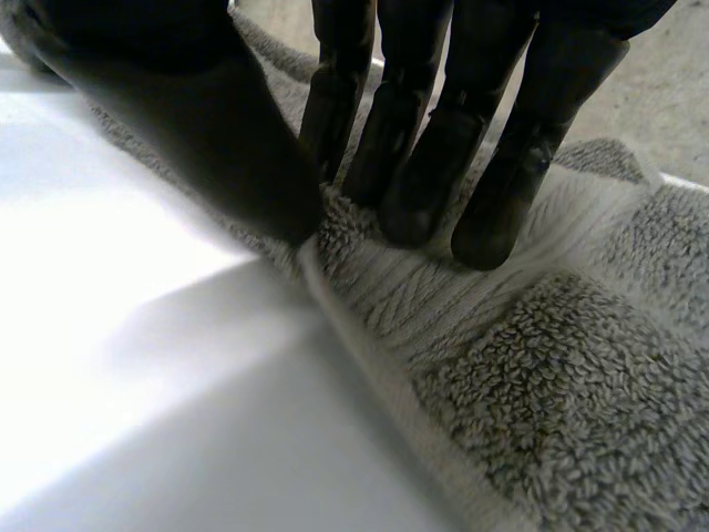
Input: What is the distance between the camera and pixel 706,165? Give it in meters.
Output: 0.486 meters
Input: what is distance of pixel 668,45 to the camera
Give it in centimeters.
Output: 47.6 centimeters
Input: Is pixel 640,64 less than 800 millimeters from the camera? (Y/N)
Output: Y
